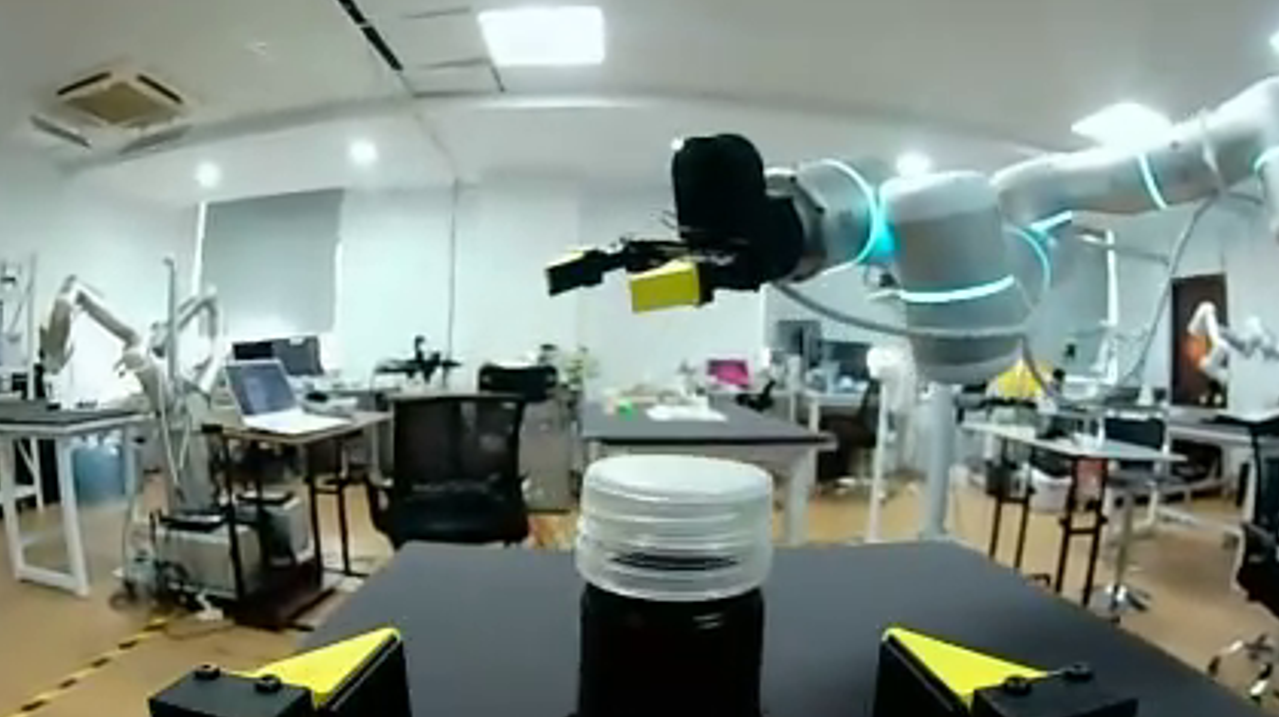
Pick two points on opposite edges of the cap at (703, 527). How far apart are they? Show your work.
Real size ≈ 3.7 cm
Edge pixels: (581, 527), (770, 527)
Size in pixels = 770 - 581 = 189 px
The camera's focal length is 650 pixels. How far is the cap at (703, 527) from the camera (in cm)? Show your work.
Distance from the camera = focal length × real size / size in pixels = 650 × 3.7 / 189 = 12.7 cm
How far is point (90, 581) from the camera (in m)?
2.038
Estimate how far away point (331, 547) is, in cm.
277.1
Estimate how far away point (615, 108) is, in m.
3.148
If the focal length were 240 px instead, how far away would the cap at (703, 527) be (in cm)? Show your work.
Distance from the camera = focal length × real size / size in pixels = 240 × 3.7 / 189 = 4.7 cm
